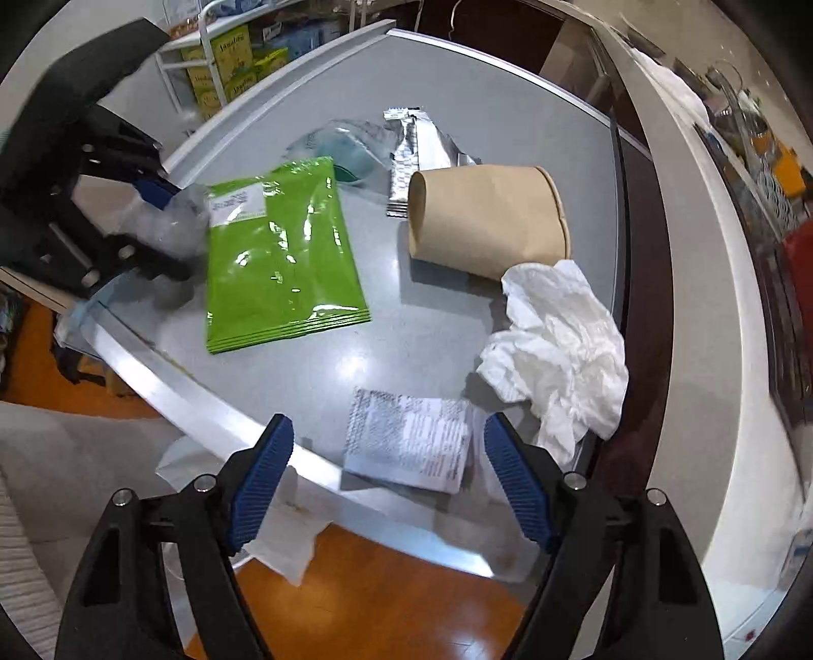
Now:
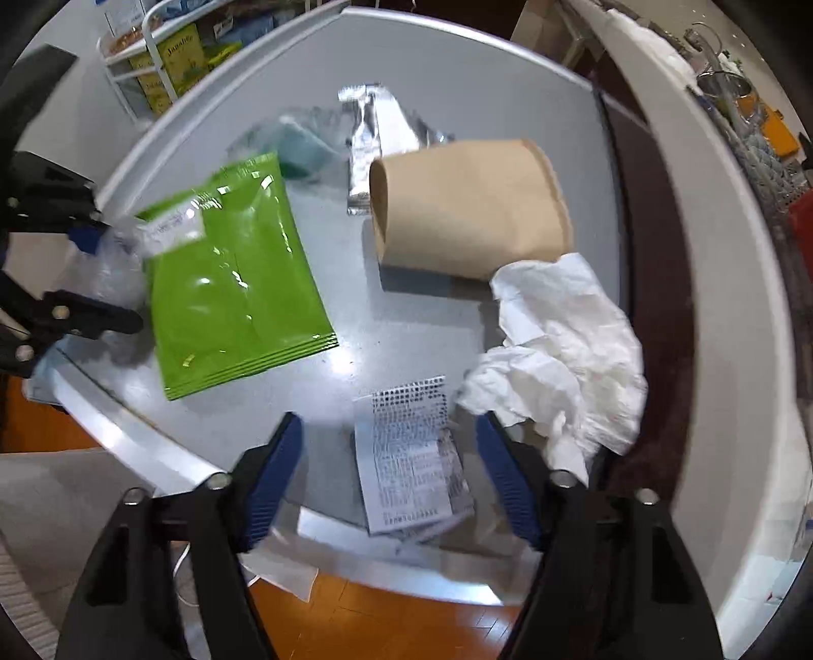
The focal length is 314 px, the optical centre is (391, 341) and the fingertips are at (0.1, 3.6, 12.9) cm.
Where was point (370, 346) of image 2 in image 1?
[396, 325]
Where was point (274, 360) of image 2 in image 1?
[313, 326]
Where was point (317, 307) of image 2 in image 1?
[356, 288]
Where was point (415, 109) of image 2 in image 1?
[450, 134]
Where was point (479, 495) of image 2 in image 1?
[478, 464]
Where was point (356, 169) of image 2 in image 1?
[396, 179]
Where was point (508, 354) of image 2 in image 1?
[514, 336]
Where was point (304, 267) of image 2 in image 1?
[348, 253]
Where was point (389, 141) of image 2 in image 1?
[426, 159]
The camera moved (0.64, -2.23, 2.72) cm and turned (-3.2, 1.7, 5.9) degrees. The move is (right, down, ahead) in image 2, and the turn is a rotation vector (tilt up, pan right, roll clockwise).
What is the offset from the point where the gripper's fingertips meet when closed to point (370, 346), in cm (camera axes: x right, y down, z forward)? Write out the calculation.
In image 1: (396, 325)
Lens distortion: small
Without the rotation = (396, 325) rotated by (3.2, -1.7, -5.9) degrees = (384, 307)
Parallax in y = 307 - 346 = -39 px
Pixels from centre = 307 - 341 = -34 px
Depth = (focal length * move down - pixels from centre * move ahead) / parallax = (314 * (-2.23) - (-34) * 2.72) / (-39) = (-700.22 - (-92.48)) / (-39) = -607.74 / (-39) = 15.6 cm
Right of the camera = (x - centre x) * depth / focal length = (370 - 391) * 15.6 / 314 = -1.0 cm
Down from the camera = (y - centre y) * depth / focal length = (346 - 341) * 15.6 / 314 = 0.2 cm
From the fingertips = (right, down, depth) - fingertips = (-1.0, 0.2, 15.6) - (0.1, 3.6, 12.9) = (-1.1, -3.4, 2.7) cm
Between the fingers? no
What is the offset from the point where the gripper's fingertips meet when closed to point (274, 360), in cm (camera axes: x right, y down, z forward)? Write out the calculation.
In image 1: (313, 326)
Lens distortion: small
Without the rotation = (313, 326) rotated by (3.2, -1.7, -5.9) degrees = (301, 317)
Parallax in y = 317 - 360 = -43 px
Pixels from centre = 317 - 341 = -24 px
Depth = (focal length * move down - pixels from centre * move ahead) / parallax = (314 * (-2.23) - (-24) * 2.72) / (-43) = (-700.22 - (-65.28)) / (-43) = -634.94 / (-43) = 14.8 cm
Right of the camera ≈ -5.8 cm
Down from the camera ≈ 0.9 cm
From the fingertips = (right, down, depth) - fingertips = (-5.8, 0.9, 14.8) - (0.1, 3.6, 12.9) = (-5.9, -2.7, 1.9) cm
Between the fingers? no
